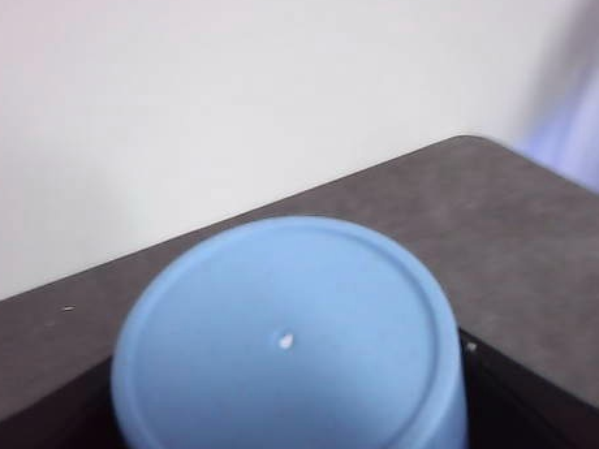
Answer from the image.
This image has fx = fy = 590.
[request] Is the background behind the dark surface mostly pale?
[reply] Yes, it's mostly whitish
[request] Depth estimate for the spot at pixel (3,1), please.
[reply] Its depth is about 21.9 in.
[request] is the table at (581,296) behind the spot at pixel (399,404) depth-wise
(yes/no)
[reply] yes
[request] Camera-to-spot at pixel (17,289) range?
[reply] Its depth is about 28.1 in.
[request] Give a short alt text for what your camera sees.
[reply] Round blue object before a dark grey surface
[request] The spot at pixel (203,383) — depth?
[reply] It's roughly 3.6 in from the lens.
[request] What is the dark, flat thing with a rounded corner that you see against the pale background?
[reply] A dark grey tabletop
